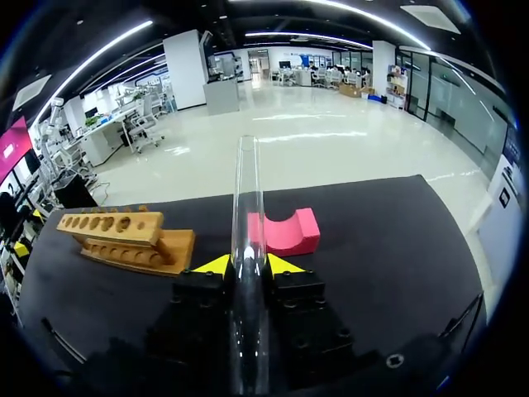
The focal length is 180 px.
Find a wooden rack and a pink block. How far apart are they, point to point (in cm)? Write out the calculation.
Wooden rack: at (125, 236), depth ≈ 13.2 cm
Pink block: at (289, 234), depth ≈ 19.5 cm
Difference in the image plane ≈ 16.6 cm
Depth difference = 19.5 - 13.2 = 6.3 cm
Straight-line distance = √(difference in the image plane² + depth difference²) = √(16.6² + 6.3²) = 17.8 cm
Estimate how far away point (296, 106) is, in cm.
347.6
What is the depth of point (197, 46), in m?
3.178
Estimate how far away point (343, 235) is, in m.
0.210
